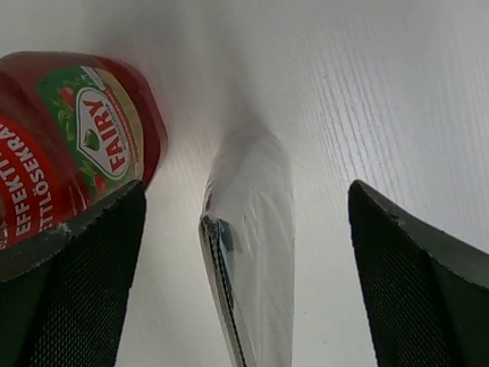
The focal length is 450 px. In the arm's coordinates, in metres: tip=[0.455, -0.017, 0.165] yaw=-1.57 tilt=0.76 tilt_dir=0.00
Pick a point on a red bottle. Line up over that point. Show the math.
Red bottle: pixel (43, 133)
Spot straight below the gripper: (248, 134)
Error right in the image ≈ -0.068 m
Error up in the image ≈ 0.017 m
Image right, in the arm's axes = (cos(yaw), sin(yaw)) = (cos(-1.57), sin(-1.57)) = (0.001, -1.000)
Image up, in the arm's axes = (-sin(yaw), cos(yaw)) = (1.000, 0.001)
Move = error right · image right + error up · image up = -0.068 · (0.001, -1.000) + 0.017 · (1.000, 0.001) = (0.017, 0.068) m
New position = tip + move = (0.455, -0.017) + (0.017, 0.068) = (0.472, 0.051) m
Distance to move = √(0.017² + 0.068²) = 0.070 m
Lined up already (within 0.02 m)? 0.070 ≥ 0.02, so no
